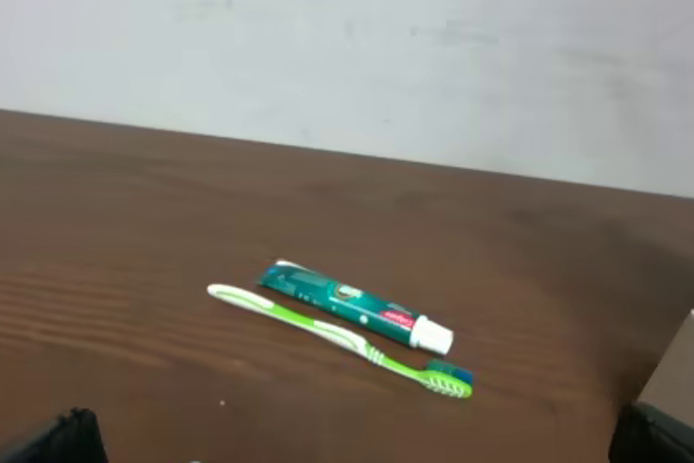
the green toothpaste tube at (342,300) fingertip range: 26.8 cm.
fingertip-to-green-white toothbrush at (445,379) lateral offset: 6.1 cm right.
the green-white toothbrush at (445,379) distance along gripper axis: 18.4 cm.
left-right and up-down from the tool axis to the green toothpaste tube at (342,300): 0.1 cm left and 12.2 cm down.
